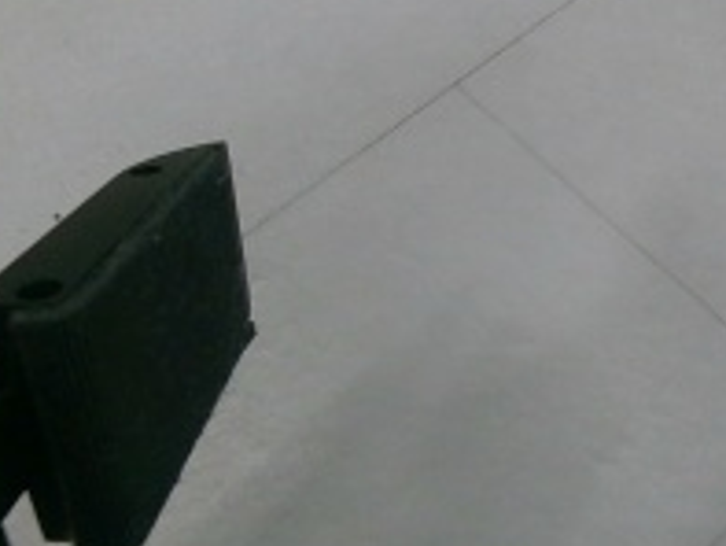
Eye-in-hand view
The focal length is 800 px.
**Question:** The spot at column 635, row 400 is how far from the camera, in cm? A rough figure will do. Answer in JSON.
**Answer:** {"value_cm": 13}

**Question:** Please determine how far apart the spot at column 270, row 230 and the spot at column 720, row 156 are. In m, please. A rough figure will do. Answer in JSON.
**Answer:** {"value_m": 0.08}

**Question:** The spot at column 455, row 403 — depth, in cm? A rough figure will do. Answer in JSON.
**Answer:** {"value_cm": 13}

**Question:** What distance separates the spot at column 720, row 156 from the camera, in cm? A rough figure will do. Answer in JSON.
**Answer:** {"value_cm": 14}

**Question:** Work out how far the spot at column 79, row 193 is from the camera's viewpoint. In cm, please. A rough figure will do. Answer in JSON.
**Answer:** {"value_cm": 16}

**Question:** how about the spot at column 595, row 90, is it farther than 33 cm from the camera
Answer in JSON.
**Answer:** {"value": false}

